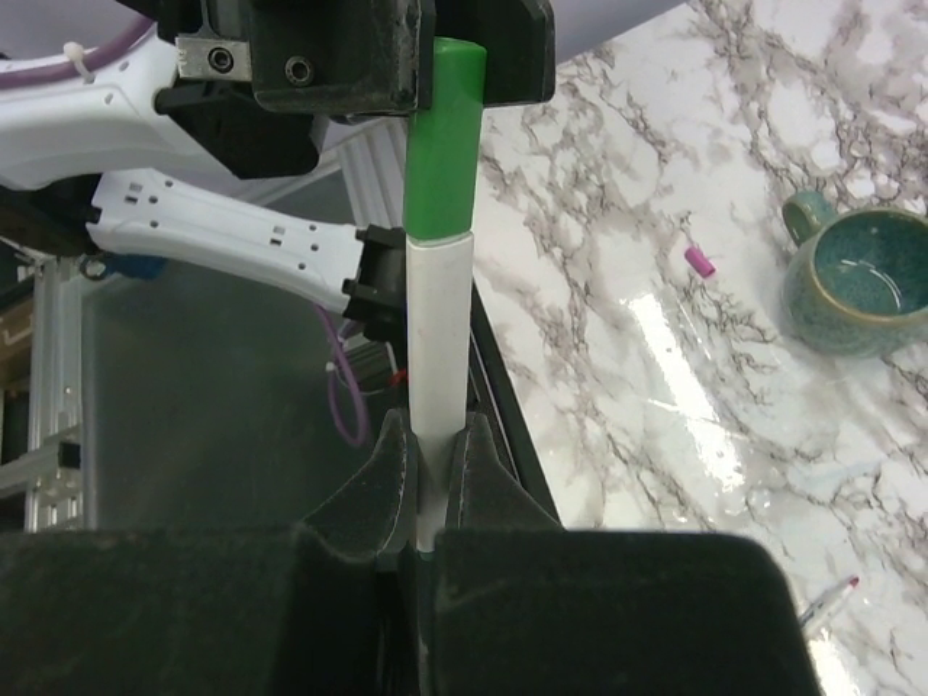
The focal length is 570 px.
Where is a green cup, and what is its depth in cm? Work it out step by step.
Pixel: (856, 283)
Edge pixels: (854, 212), (854, 354)
Size in the image = 354 - 212 = 142 px
Physical size ≈ 10.7 cm
Distance from the camera = focal length · physical size / size in the image = 570 · 10.7 / 142 = 43.0 cm
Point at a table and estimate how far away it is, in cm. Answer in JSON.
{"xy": [624, 189], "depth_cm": 57.6}
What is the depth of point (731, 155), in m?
0.551
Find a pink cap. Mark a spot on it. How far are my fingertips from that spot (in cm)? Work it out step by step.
Where the fingertips would meet: at (444, 426), depth ≈ 14.9 cm
Pink cap: at (702, 261), depth ≈ 52.1 cm
Ahead = object depth - fingertip depth = 52.1 - 14.9 = 37.2 cm
Right of the fingertips ≈ 22.2 cm
Down from the fingertips ≈ -10.2 cm
Distance = √(ahead² + right² + down²) = √(37.2² + 22.2² + (-10.2)²) = 44.5 cm
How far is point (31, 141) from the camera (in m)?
0.308
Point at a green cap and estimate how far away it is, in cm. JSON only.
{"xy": [442, 145], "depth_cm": 8.9}
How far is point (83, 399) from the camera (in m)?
0.718
